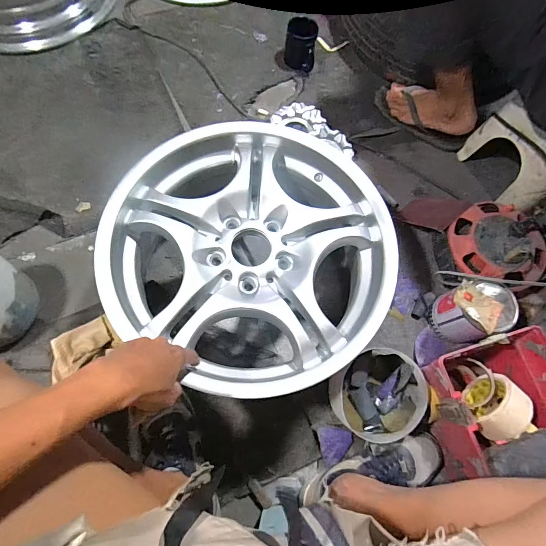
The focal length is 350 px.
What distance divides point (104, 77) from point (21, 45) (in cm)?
29.8

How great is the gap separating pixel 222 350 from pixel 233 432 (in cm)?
14.7

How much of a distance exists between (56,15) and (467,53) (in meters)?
1.042

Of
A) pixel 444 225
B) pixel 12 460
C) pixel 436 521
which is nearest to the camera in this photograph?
pixel 12 460

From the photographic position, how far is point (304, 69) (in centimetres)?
93.0

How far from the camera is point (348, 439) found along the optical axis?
25.79 inches

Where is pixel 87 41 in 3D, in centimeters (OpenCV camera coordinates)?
(-49.4, -61.6, 94.2)

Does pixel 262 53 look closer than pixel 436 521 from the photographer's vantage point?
No

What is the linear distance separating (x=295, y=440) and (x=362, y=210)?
43.0cm

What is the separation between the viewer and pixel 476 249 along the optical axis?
2.292ft

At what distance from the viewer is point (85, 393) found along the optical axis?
30.0 cm

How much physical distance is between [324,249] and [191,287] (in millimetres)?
216

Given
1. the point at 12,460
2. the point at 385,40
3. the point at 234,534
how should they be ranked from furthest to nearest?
the point at 385,40 → the point at 234,534 → the point at 12,460

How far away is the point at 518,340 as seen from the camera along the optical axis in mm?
629

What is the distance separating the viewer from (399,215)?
79.8 centimetres

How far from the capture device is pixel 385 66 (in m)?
0.897

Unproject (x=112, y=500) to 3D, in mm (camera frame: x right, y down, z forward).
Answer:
(-161, 229, 355)

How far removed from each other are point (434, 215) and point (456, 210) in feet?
0.143

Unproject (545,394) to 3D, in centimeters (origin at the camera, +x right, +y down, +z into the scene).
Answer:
(46.3, 20.7, 60.0)

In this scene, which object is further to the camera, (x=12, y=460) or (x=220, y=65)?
(x=220, y=65)

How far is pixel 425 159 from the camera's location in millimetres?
877

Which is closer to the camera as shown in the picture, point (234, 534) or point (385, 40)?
point (234, 534)

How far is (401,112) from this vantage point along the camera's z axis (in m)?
0.882
